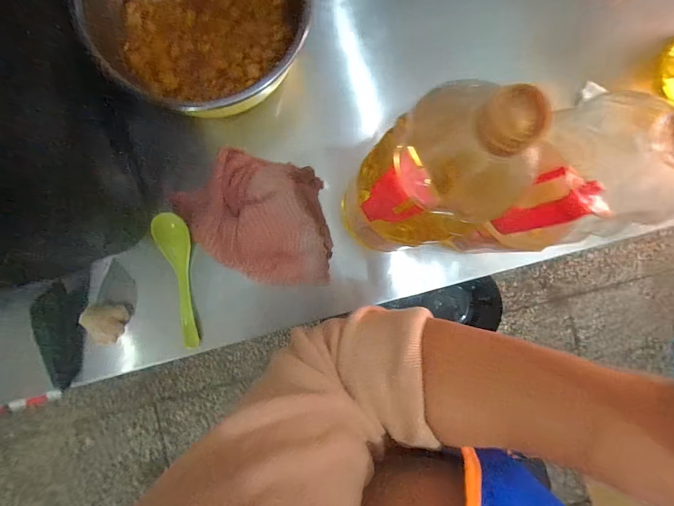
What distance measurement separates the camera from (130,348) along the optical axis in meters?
0.464

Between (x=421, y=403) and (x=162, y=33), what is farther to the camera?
(x=162, y=33)

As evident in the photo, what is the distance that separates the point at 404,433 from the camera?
0.209m

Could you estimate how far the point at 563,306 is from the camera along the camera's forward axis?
1.457m

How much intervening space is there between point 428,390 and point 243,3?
1.618 ft

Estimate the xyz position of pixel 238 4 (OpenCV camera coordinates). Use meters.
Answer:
(-0.126, -0.317, 0.439)

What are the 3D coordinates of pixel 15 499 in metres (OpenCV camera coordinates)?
(-1.105, 0.846, 1.175)

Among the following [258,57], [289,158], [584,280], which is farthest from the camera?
[584,280]

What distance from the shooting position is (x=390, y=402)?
0.208 m

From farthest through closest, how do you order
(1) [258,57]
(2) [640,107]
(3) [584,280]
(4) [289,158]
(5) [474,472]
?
(3) [584,280] → (4) [289,158] → (1) [258,57] → (2) [640,107] → (5) [474,472]

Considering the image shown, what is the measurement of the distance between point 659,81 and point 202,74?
64.7 cm

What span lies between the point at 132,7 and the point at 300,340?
0.478 m

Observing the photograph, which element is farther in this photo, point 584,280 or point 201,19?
point 584,280

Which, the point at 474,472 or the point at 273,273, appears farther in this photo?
the point at 273,273

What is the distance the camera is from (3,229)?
26.2 cm

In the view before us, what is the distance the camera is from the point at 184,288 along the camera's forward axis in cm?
44.2

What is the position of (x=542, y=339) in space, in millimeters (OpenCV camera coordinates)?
(815, 345, 1410)

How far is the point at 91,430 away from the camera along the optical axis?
3.984ft

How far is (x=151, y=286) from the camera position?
0.471 m

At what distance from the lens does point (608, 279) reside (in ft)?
4.915

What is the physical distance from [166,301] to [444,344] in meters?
0.425

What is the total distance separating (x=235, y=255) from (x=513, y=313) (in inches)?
51.45
